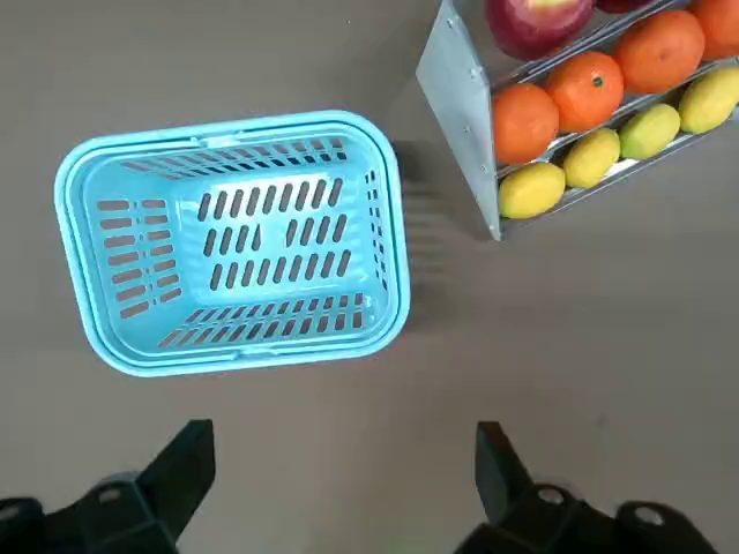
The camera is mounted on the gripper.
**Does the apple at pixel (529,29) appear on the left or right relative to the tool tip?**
That's right.

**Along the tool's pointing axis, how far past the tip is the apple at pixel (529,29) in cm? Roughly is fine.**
Something like 19 centimetres.

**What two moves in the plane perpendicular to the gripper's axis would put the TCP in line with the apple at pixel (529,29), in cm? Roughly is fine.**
You'd move 12 centimetres right and 21 centimetres up.

